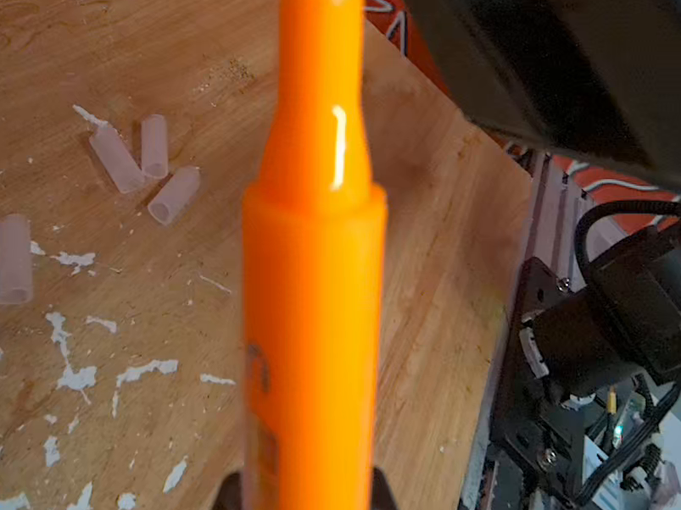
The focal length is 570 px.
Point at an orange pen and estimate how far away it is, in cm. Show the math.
Position in the image: (314, 259)
Edges: (242, 295), (382, 295)
Apparent size = 382 - 242 = 140 px
Actual size ~ 1.5 cm
Depth = focal length * actual size / apparent size = 570 * 1.5 / 140 = 6.1 cm
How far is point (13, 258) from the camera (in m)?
0.254
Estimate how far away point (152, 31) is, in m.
0.415
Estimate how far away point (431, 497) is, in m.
0.313
